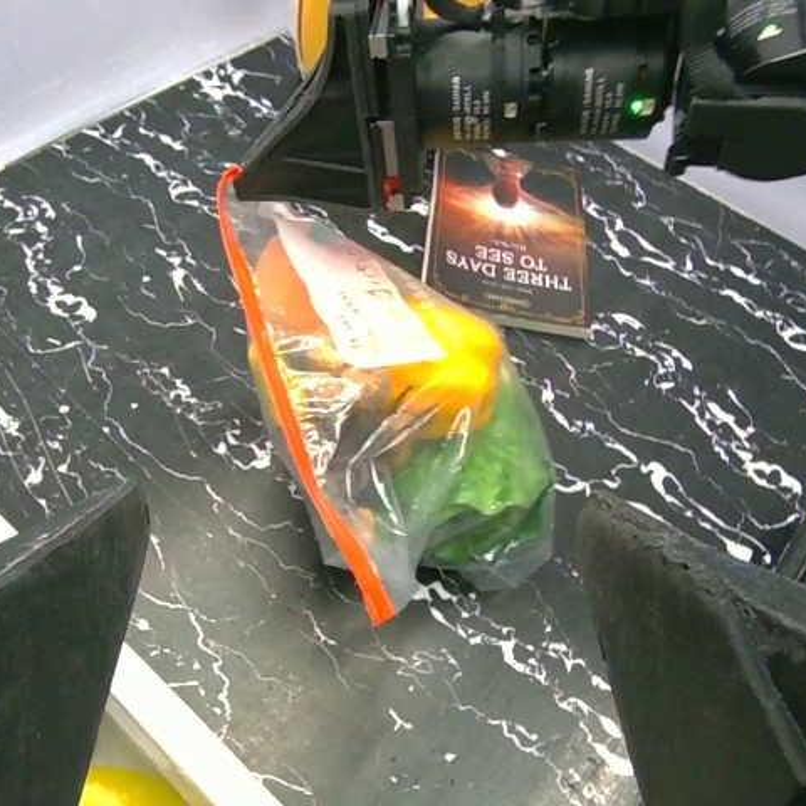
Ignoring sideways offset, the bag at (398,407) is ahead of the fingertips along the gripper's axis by 14.7 centimetres.
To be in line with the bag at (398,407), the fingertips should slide 1.6 centimetres right.
